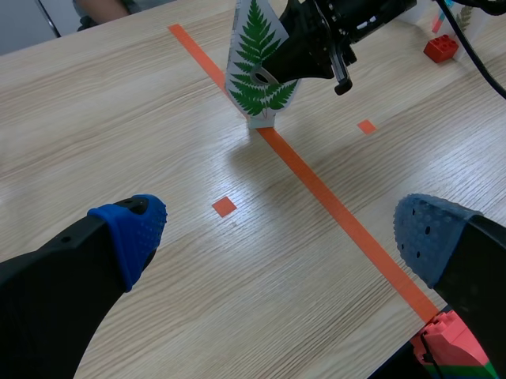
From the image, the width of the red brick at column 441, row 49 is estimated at 44 mm.
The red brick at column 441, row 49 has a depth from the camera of 467 mm.
